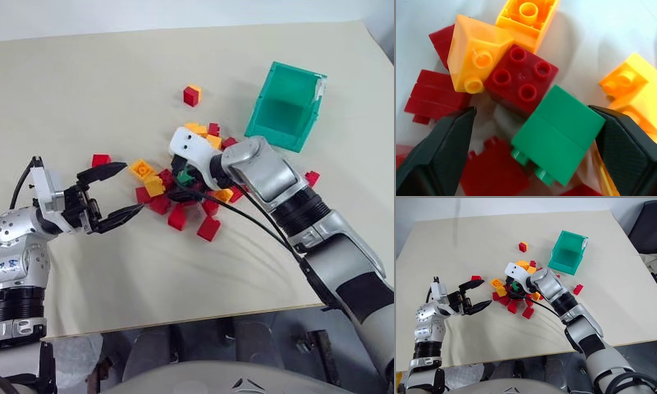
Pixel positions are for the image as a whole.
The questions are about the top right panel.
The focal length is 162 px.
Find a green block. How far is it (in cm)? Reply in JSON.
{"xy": [558, 132], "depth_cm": 8.1}
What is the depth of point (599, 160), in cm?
8.7
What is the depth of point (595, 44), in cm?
12.3
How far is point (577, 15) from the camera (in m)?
0.128
